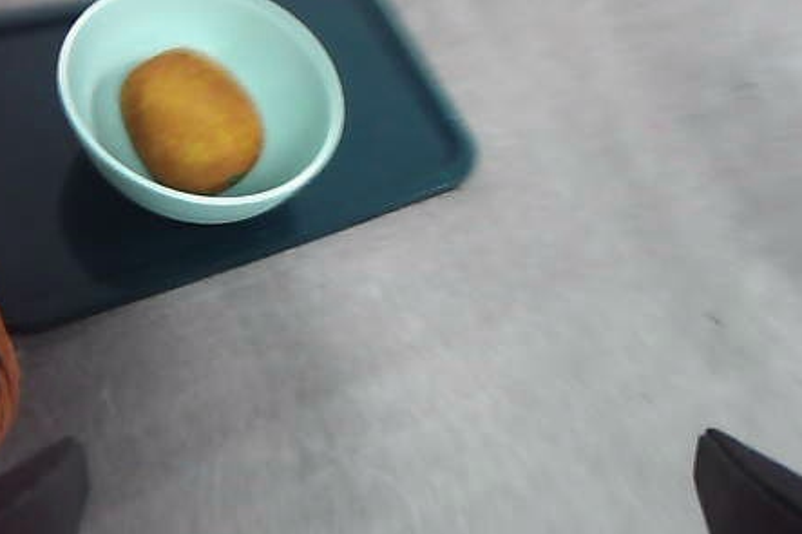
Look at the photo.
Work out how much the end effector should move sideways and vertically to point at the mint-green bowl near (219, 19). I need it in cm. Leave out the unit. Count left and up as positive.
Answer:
8.7, 4.0
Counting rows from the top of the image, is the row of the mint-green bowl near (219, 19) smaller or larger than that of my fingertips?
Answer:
smaller
